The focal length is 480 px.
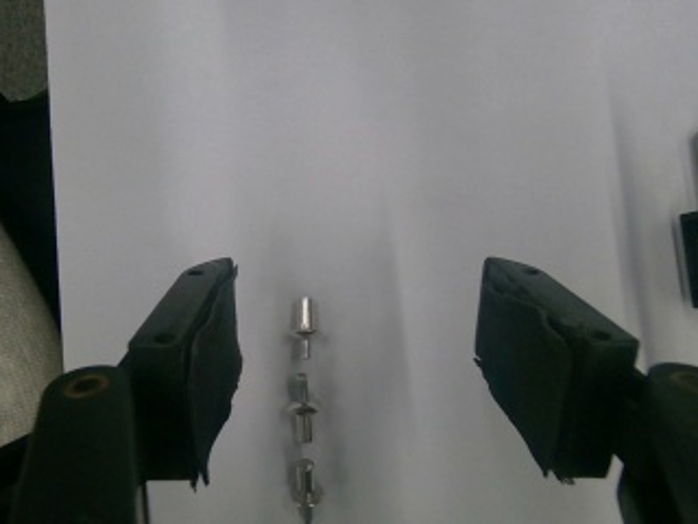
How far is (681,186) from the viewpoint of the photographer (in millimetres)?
146

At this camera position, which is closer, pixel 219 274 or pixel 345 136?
pixel 219 274

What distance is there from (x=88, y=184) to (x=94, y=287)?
0.03 m

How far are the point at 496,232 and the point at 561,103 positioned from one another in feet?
0.14

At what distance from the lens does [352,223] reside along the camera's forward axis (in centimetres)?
13.8

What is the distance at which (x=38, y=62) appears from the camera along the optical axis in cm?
77.7

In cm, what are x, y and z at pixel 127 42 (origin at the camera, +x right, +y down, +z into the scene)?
(-6.5, -6.5, 13.5)

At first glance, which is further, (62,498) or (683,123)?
(683,123)

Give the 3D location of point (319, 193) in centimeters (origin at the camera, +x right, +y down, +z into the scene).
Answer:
(-0.9, -2.0, 13.8)

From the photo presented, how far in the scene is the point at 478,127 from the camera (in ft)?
0.47

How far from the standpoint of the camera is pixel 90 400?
0.06m

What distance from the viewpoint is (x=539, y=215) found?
14.2cm

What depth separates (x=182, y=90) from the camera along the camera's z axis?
0.445 feet

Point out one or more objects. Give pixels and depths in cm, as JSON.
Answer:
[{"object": "pins", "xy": [304, 405], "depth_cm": 13.2}, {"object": "bench", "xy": [378, 132], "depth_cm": 14.0}]

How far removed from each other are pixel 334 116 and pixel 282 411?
8.7 cm

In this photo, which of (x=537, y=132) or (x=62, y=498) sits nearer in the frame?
(x=62, y=498)

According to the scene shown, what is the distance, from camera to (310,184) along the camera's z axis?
0.14 meters
